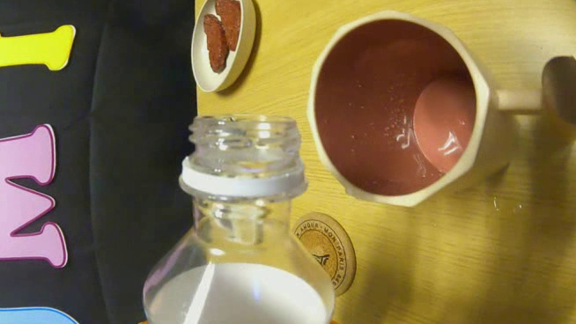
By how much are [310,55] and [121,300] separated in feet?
2.224

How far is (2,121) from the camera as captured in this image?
414 mm

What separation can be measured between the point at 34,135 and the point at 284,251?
0.683 meters

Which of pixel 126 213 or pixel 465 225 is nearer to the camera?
pixel 465 225

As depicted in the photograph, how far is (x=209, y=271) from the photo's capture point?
0.076 metres

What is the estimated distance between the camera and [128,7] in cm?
61.5

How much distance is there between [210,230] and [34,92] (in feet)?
2.357

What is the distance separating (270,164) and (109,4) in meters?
0.877

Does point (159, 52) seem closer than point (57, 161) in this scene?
No

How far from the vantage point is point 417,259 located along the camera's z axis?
8.05 inches

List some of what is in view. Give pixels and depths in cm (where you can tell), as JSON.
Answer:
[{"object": "bottle", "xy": [240, 293], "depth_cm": 7.4}, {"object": "coaster", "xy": [328, 251], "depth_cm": 27.5}, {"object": "cup", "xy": [403, 107]}, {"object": "small dish", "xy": [224, 38], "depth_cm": 44.2}, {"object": "tabletop", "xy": [549, 293]}]

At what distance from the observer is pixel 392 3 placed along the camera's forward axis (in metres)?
0.213

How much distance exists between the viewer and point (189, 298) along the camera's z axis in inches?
2.83

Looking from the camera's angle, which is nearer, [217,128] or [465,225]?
[217,128]

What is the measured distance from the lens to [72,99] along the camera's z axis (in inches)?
20.49

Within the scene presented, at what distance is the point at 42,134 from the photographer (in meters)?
0.473

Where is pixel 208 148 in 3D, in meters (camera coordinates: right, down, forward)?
(-0.022, -0.005, 0.077)

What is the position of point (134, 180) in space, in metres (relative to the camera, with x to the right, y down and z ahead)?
(-0.341, 0.039, 0.579)
